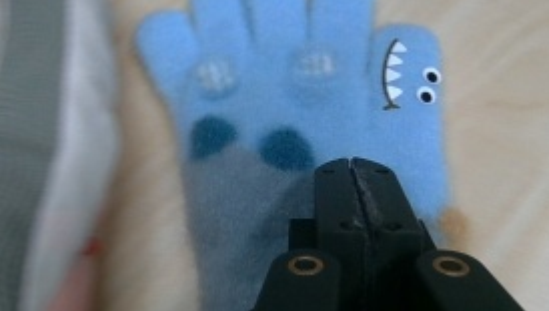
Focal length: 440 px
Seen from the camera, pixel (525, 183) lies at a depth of 11.4 cm.
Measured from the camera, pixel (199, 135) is 12.1 cm away.
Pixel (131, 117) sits 13.4 cm from the camera.
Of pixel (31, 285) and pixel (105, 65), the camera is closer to pixel (31, 285).
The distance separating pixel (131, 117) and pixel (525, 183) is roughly 11.5 cm.
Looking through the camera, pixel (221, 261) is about 10.4 cm away.
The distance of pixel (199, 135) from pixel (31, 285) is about 5.2 cm.
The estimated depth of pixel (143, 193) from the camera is 12.4 cm.
